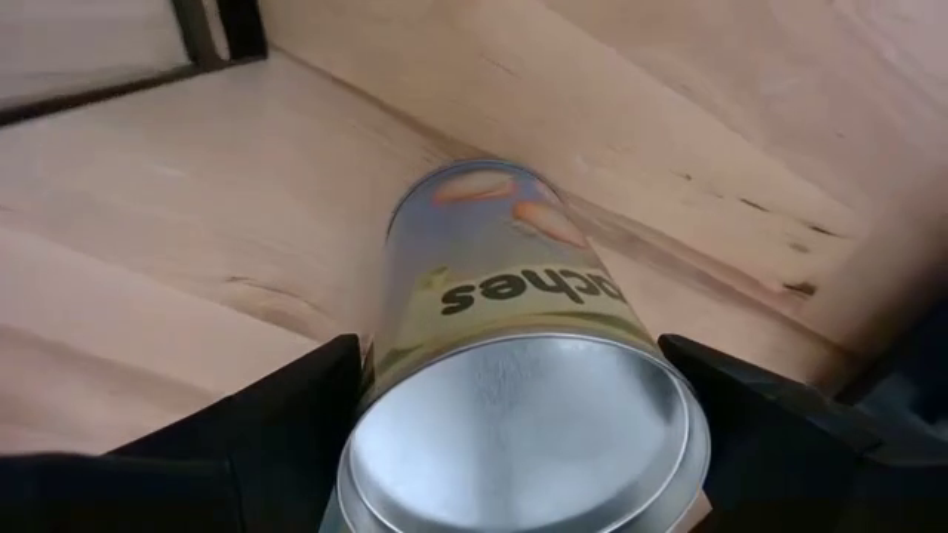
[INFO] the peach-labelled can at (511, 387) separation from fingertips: 22 mm
